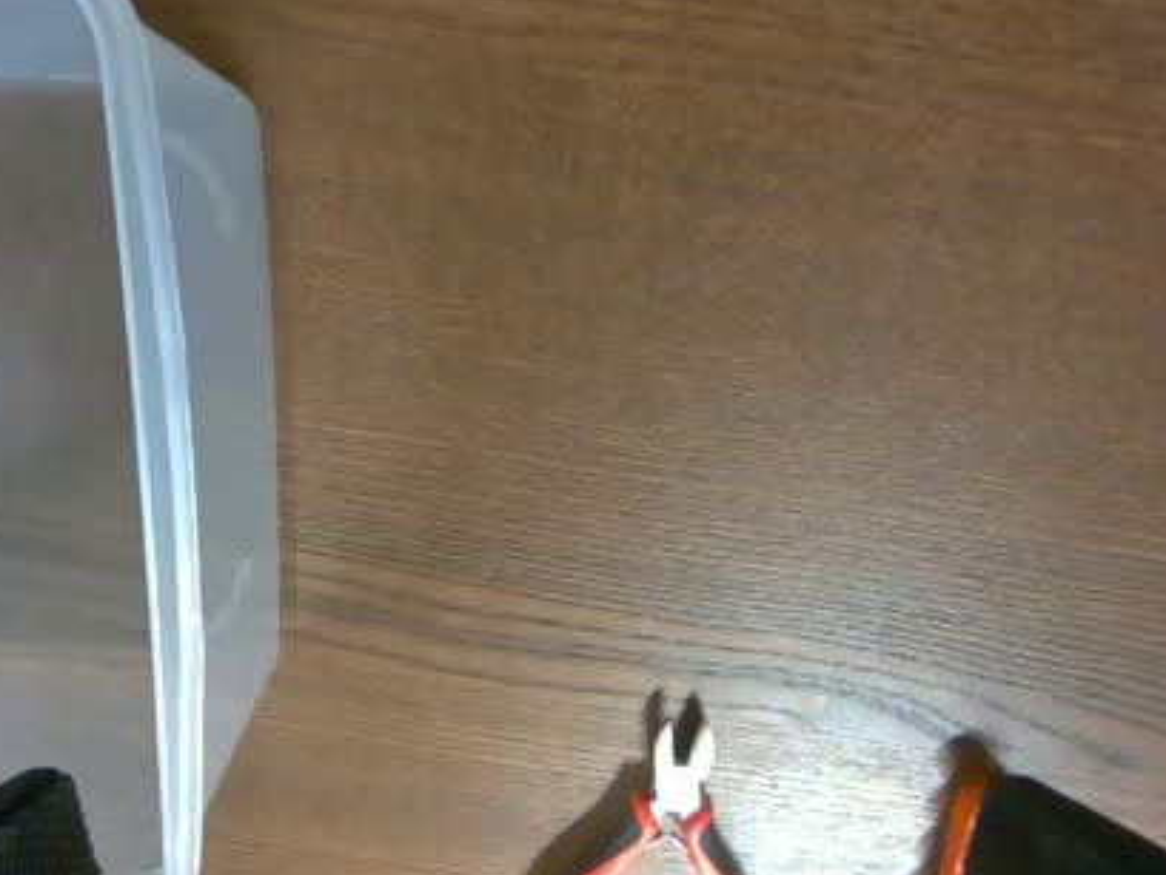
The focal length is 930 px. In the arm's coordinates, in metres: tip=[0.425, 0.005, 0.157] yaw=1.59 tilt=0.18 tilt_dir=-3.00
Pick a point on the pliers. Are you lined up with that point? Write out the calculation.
Pliers: pixel (671, 810)
Spot straight below the gripper: (536, 455)
Gap right in the image ≈ 0.041 m
Gap up in the image ≈ -0.108 m
Image right, in the arm's axes = (cos(yaw), sin(yaw)) = (cos(1.59), sin(1.59)) = (-0.019, 1.000)
Image up, in the arm's axes = (-sin(yaw), cos(yaw)) = (-1.000, -0.019)
Move = gap right × image right + gap up × image up = 0.041 × (-0.019, 1.000) + (-0.108) × (-1.000, -0.019) = (0.107, 0.043) m
Target = tip + move = (0.425, 0.005) + (0.107, 0.043) = (0.532, 0.048) m
Length of the move = √(0.107² + 0.043²) = 0.115 m
Lined up (within 0.02 m)? 0.115 ≥ 0.02, so no
